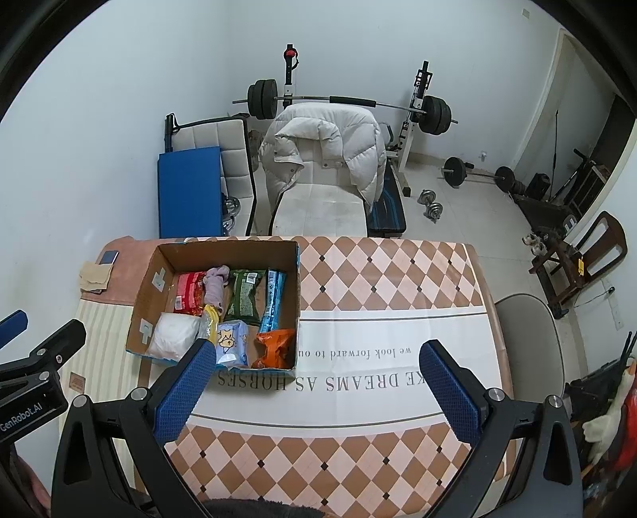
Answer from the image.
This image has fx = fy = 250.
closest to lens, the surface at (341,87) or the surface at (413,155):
surface at (341,87)
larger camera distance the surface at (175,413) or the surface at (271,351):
surface at (271,351)
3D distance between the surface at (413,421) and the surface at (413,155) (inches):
94
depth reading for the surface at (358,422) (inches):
16
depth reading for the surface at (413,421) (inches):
16
